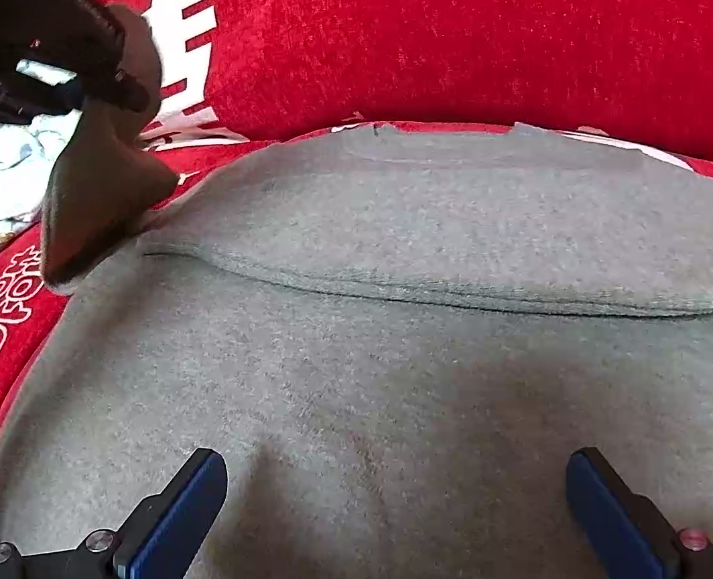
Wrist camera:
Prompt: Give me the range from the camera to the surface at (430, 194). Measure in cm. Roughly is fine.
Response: That's 24 cm.

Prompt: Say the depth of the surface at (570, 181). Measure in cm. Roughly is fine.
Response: The camera is 22 cm from the surface at (570, 181).

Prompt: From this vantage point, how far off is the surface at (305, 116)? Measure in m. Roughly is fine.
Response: Looks like 0.45 m.

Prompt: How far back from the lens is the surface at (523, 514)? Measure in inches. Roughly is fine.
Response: 4 in, roughly.

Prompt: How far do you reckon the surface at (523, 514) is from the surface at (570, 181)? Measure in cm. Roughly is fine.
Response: Looks like 20 cm.

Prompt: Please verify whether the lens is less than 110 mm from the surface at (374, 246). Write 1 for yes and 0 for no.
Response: 0

